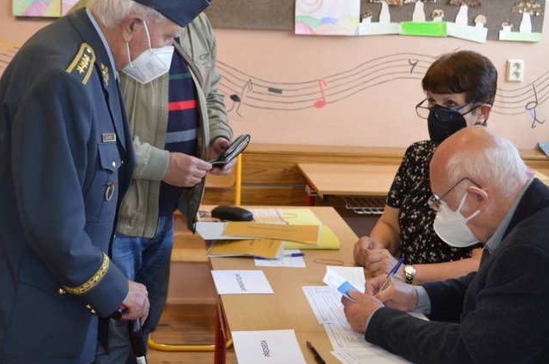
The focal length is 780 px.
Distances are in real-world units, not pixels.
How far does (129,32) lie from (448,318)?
42.3 inches

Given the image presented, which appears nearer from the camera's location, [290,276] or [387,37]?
[290,276]

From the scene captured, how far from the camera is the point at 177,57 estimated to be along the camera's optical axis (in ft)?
7.82

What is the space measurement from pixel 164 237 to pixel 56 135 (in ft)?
3.44

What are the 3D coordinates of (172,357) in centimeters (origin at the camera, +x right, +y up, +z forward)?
(-46, -78, 351)

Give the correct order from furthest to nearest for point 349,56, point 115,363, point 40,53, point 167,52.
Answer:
point 349,56 → point 115,363 → point 167,52 → point 40,53

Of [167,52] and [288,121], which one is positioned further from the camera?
[288,121]

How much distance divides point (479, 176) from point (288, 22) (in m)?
2.19

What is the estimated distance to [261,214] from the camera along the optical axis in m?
2.77

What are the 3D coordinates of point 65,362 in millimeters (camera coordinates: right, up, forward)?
(-458, -395, 1706)

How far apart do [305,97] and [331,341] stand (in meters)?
2.23

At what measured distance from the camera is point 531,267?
5.13ft

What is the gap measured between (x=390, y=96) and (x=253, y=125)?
0.70m

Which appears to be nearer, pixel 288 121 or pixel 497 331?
pixel 497 331

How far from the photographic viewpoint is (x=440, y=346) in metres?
1.62

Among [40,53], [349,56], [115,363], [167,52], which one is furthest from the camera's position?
[349,56]

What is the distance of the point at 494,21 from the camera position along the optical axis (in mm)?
3898

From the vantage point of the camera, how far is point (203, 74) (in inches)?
99.9

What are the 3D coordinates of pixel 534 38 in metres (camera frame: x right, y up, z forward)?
(1.30, 0.72, 3.95)

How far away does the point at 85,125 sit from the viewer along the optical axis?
5.04ft

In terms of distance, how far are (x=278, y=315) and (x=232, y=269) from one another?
0.35 m

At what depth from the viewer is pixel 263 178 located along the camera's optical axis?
12.6ft

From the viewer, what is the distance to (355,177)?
11.8 ft
